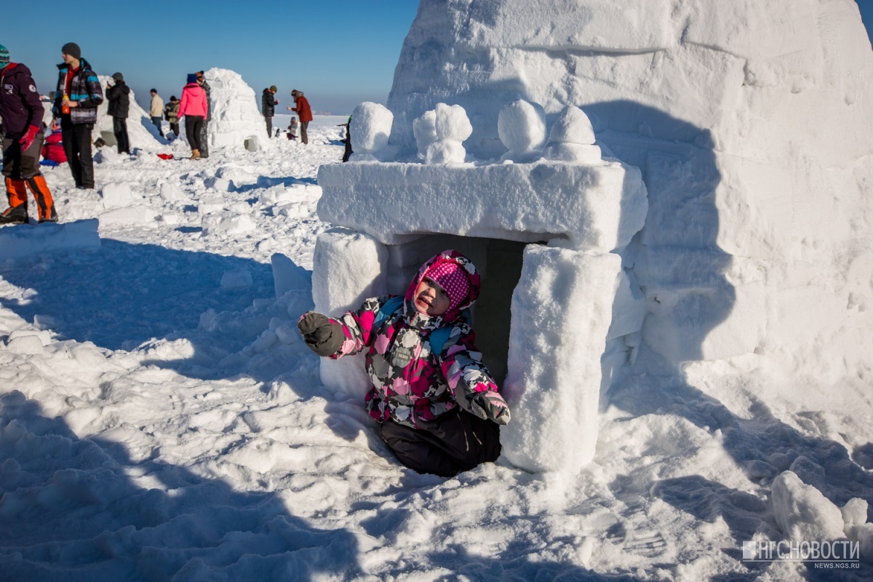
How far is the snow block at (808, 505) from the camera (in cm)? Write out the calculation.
Edge pixels: (772, 510), (840, 510)
Real size: about 24.7 cm
Apparent size = 840 - 772 = 68 px
Focal length: about 580 px
Depth = focal length * real size / apparent size = 580 * 24.7 / 68 = 210.7 cm
